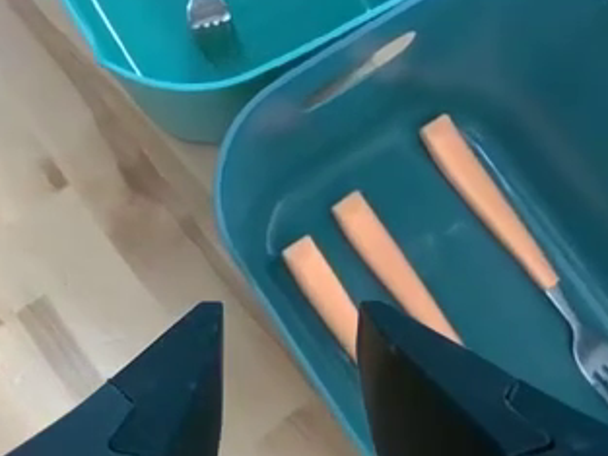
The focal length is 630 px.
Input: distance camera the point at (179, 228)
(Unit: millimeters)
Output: 343 millimeters.
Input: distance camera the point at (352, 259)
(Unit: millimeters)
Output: 344 millimeters.
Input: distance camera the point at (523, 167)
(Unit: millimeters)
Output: 357 millimeters.
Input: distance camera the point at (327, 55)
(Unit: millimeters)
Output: 246 millimeters.
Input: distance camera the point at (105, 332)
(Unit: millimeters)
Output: 327 millimeters.
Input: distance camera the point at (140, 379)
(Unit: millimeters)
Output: 73 millimeters.
